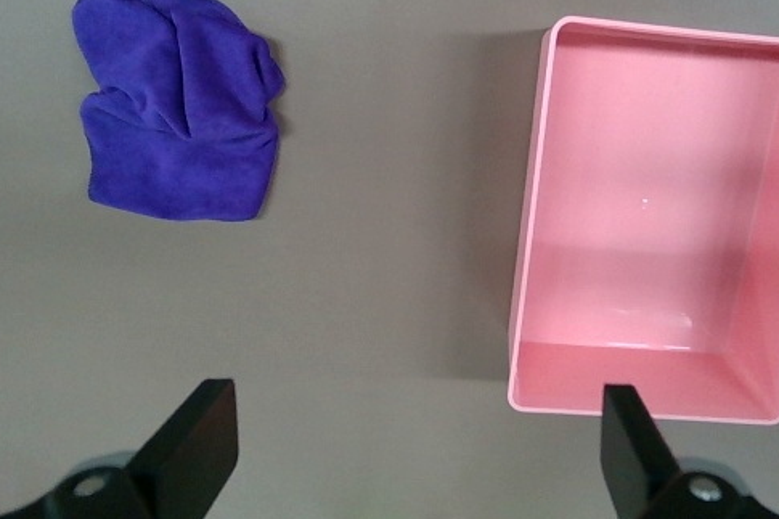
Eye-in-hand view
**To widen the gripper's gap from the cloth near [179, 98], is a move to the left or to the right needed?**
Right.

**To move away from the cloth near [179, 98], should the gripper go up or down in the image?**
Down.

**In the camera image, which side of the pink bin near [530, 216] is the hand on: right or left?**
Left.

